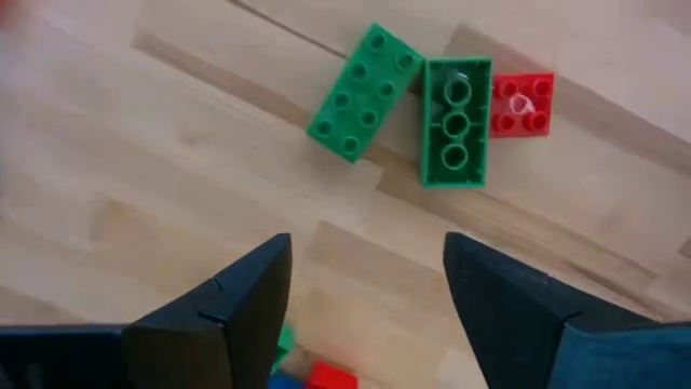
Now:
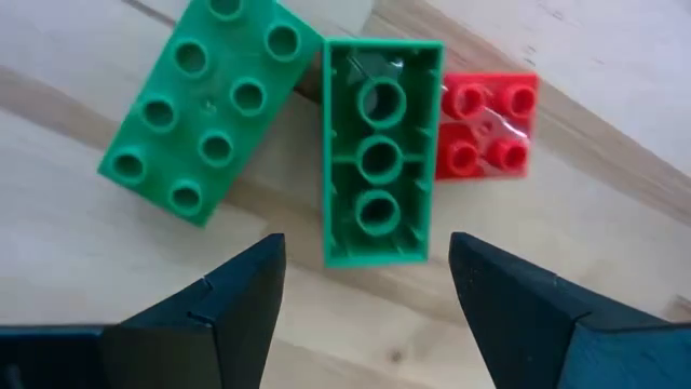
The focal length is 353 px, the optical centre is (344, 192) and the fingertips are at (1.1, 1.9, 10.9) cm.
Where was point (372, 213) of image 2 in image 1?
[451, 157]
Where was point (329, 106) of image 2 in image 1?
[429, 93]
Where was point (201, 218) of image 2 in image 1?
[354, 158]
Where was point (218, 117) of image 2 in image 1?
[370, 102]
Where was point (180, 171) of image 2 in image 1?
[349, 131]
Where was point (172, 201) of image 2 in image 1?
[343, 147]
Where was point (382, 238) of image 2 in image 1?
[457, 172]
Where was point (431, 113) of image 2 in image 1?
[486, 97]
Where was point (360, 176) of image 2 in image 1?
[444, 135]
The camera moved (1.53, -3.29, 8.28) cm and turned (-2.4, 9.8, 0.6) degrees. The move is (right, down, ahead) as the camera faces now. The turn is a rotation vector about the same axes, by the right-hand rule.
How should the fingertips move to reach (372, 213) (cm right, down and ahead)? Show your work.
Same point in image 1: (451, 157)
Lens distortion: small
Without the rotation = (451, 157) rotated by (2.4, -9.8, -0.6) degrees = (388, 143)
Disparity in y = 143 - 213 = -70 px
Pixels from centre = 143 - 192 = -49 px
Depth = (focal length · move down - pixels from centre · move ahead) / disparity = (353 · (-3.29) - (-49) · 8.28) / (-70) = (-1161.37 - (-405.72)) / (-70) = -755.65 / (-70) = 10.8 cm
Right of the camera = (x - centre x) · depth / focal length = (372 - 344) · 10.8 / 353 = 0.9 cm
Down from the camera = (y - centre y) · depth / focal length = (213 - 192) · 10.8 / 353 = 0.6 cm
From the fingertips = (right, down, depth) - fingertips = (0.9, 0.6, 10.8) - (1.1, 1.9, 10.9) = (-0.2, -1.3, -0.1) cm
Would closing now pinch that exact spot? maybe
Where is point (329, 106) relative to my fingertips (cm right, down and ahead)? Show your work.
Same point in image 1: (429, 93)
Lens distortion: small
Without the rotation = (429, 93) rotated by (2.4, -9.8, -0.6) degrees = (367, 79)
Disparity in x = 367 - 329 = 38 px
Pixels from centre = 367 - 344 = 23 px
Depth = (focal length · move right - pixels from centre · move ahead) / disparity = (353 · 1.53 - 23 · 8.28) / 38 = (540.09 - 190.44) / 38 = 349.65 / 38 = 9.2 cm
Right of the camera = (x - centre x) · depth / focal length = (329 - 344) · 9.2 / 353 = -0.4 cm
Down from the camera = (y - centre y) · depth / focal length = (106 - 192) · 9.2 / 353 = -2.2 cm
From the fingertips = (right, down, depth) - fingertips = (-0.4, -2.2, 9.2) - (1.1, 1.9, 10.9) = (-1.5, -4.1, -1.7) cm
Would closing now pinch that exact spot? no
